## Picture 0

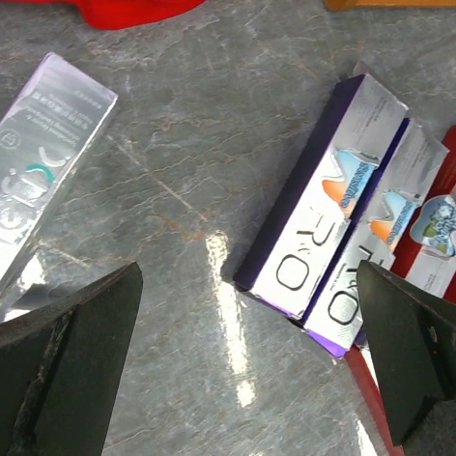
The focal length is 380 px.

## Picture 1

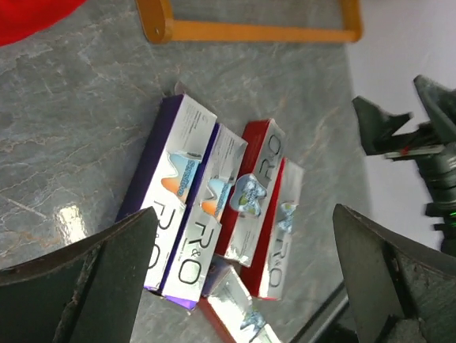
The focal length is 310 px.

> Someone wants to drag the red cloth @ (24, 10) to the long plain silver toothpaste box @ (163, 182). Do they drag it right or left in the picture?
right
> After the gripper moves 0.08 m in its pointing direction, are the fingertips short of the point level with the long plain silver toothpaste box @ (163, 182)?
Yes
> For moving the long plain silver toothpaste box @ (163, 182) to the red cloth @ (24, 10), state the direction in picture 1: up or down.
up
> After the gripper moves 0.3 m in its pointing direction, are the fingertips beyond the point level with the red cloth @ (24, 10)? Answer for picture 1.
Yes
